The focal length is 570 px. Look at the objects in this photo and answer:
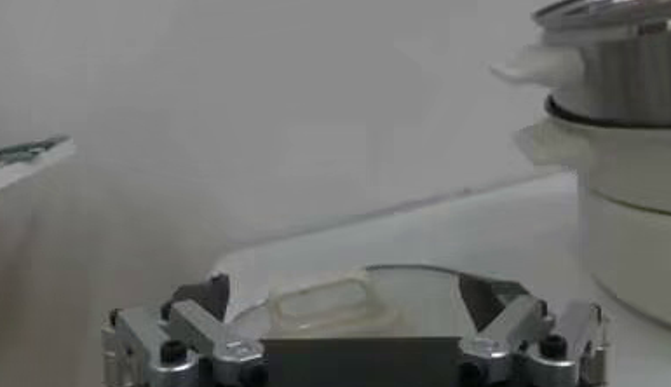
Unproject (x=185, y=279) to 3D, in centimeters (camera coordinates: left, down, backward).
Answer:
(21.4, 12.2, -81.9)

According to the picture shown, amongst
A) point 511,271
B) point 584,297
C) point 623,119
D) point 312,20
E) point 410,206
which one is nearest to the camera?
point 623,119

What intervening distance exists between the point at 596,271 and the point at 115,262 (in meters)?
0.637

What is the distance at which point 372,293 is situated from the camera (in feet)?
1.521

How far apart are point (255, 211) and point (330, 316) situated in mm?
328

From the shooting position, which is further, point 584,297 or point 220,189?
point 220,189

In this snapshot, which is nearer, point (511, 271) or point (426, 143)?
point (511, 271)

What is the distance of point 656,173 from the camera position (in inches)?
13.71

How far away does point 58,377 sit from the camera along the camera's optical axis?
887mm

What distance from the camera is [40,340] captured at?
0.871m

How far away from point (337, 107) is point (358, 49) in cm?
7.7

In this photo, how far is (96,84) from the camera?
0.745 meters

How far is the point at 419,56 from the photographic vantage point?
0.698 m

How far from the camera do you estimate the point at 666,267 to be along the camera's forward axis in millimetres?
368

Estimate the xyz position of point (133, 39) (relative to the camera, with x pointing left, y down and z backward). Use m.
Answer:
(0.264, -0.200, -0.722)

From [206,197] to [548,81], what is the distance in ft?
1.692

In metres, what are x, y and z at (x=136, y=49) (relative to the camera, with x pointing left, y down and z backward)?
(0.260, -0.187, -0.726)

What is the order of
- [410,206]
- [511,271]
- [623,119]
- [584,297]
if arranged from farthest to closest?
[410,206] → [511,271] → [584,297] → [623,119]

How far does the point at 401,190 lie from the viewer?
2.467ft

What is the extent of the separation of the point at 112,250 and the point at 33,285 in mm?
143

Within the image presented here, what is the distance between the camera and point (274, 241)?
2.591ft

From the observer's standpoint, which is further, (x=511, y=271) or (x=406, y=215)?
(x=406, y=215)

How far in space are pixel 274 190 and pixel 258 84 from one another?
0.143m
